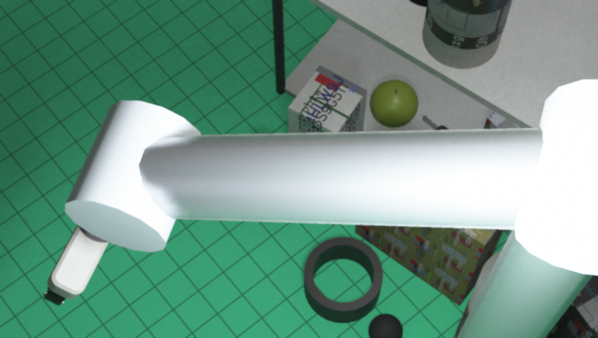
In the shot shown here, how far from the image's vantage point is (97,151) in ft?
2.43

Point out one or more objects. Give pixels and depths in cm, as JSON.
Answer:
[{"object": "ball", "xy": [385, 327], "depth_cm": 126.1}]

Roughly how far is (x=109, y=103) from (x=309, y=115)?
0.36m

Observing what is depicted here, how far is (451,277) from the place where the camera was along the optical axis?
4.144 ft

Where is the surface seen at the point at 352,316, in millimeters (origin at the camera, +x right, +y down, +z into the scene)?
(67, 183, 1289)

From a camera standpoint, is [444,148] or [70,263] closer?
[444,148]

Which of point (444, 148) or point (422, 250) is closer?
point (444, 148)

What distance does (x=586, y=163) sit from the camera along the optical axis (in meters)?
0.55

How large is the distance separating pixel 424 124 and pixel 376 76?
0.10m

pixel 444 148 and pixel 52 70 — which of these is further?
pixel 52 70

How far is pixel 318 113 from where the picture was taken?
48.11 inches

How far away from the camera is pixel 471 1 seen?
3.451 feet

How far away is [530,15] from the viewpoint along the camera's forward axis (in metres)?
1.20

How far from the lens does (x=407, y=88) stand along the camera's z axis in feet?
4.53

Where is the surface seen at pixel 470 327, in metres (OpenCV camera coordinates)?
(0.136, 0.127, 0.828)

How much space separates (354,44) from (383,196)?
2.865ft

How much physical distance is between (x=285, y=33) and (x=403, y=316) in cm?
45.4

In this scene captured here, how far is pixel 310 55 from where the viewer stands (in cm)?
147.2
